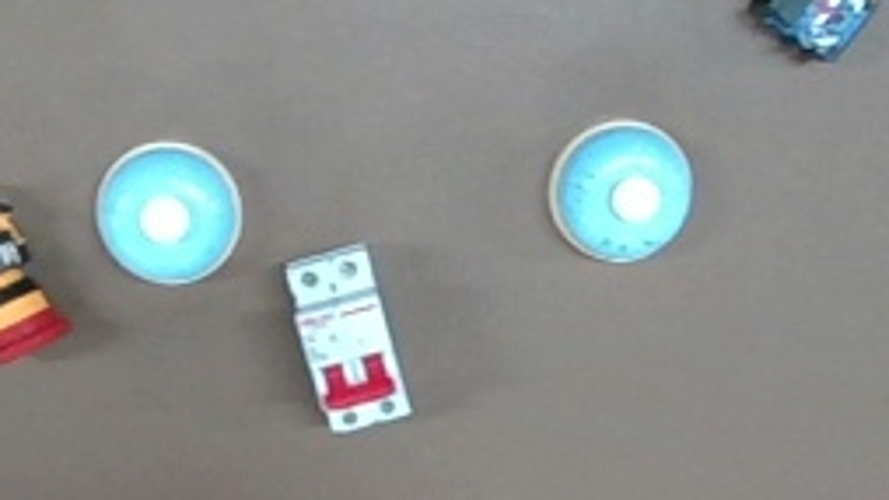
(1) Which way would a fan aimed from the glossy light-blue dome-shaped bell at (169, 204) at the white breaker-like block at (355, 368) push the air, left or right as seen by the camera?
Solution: right
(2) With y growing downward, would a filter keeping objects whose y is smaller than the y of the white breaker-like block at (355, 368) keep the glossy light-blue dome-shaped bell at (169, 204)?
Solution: yes
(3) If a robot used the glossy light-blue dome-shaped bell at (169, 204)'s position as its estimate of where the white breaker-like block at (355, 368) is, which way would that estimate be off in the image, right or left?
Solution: left
